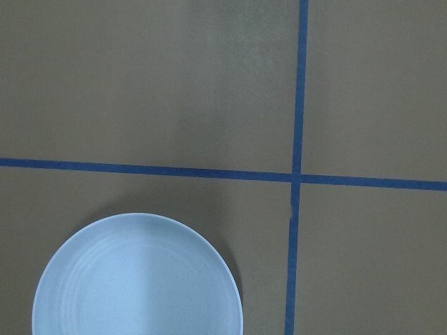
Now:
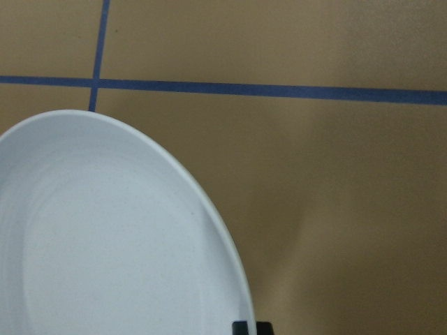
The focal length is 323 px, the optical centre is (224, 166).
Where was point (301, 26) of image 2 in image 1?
[136, 120]
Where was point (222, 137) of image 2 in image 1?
[81, 202]
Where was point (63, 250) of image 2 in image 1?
out of view
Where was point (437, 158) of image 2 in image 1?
[225, 210]
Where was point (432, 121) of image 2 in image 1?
[221, 186]
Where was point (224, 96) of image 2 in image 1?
[81, 169]
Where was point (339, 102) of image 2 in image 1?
[165, 174]
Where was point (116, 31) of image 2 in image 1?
out of view
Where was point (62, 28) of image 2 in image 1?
out of view
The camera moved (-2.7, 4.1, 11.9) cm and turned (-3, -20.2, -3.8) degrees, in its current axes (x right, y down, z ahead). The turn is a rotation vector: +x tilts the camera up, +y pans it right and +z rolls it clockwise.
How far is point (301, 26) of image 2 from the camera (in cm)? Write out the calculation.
Same point in image 1: (136, 120)
Lens distortion: small
Corrected for the turn = (136, 120) rotated by (3, 20.2, 3.8) degrees = (255, 102)
Shift in y = 102 - 26 = 76 px
Pixels from centre = 102 - 166 = -64 px
Depth = (focal length * move down - pixels from centre * move ahead) / shift = (323 * 4.1 - (-64) * 11.9) / 76 = (1324.3 - (-761.6)) / 76 = 2085.9 / 76 = 27.4 cm
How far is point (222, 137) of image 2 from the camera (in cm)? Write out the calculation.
Same point in image 1: (81, 202)
Lens distortion: small
Corrected for the turn = (81, 202) rotated by (3, 20.2, 3.8) degrees = (202, 177)
Shift in y = 177 - 137 = 40 px
Pixels from centre = 177 - 166 = 11 px
Depth = (focal length * move down - pixels from centre * move ahead) / shift = (323 * 4.1 - 11 * 11.9) / 40 = (1324.3 - 130.9) / 40 = 1193.4 / 40 = 29.8 cm
